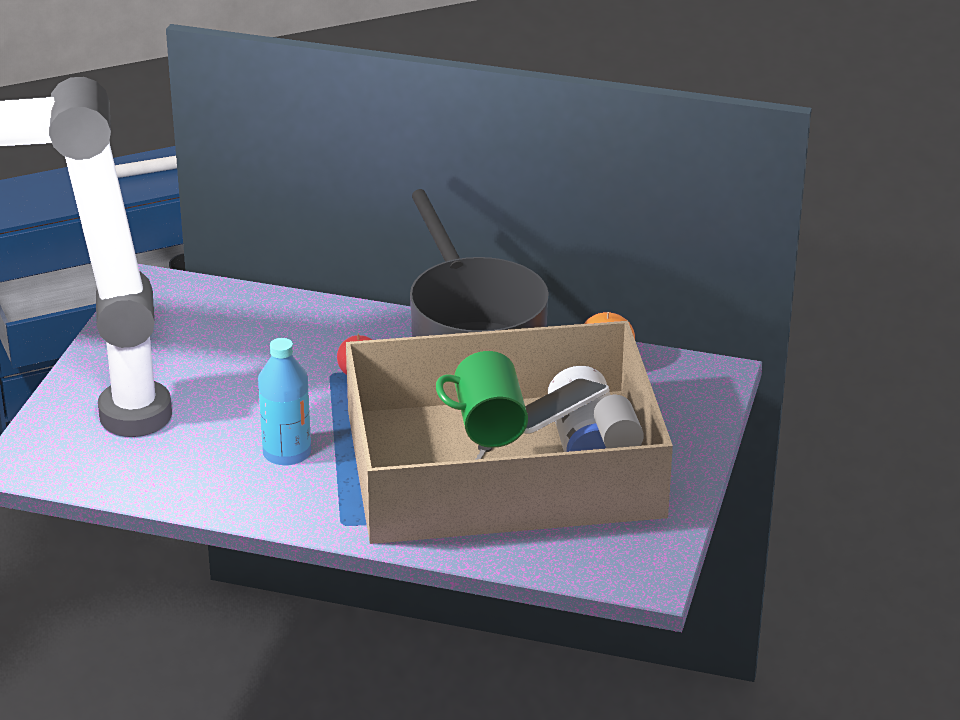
[request] depth of the cylinder @ (618, 422)
Round it.
[reply] 296 cm
[request] distance the phone @ (562, 402) and the spot at (64, 330)
Round it.
[reply] 143 cm
[request] How much is the distance from the mug @ (487, 399) to the bottle @ (284, 406)? Round it.
[reply] 29 cm
[request] what is distance between the cylinder @ (618, 422) and the spot at (474, 532)
Round it.
[reply] 24 cm
